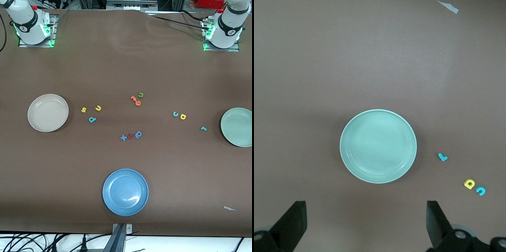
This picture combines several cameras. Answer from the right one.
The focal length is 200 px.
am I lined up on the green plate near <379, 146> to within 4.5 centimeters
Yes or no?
yes
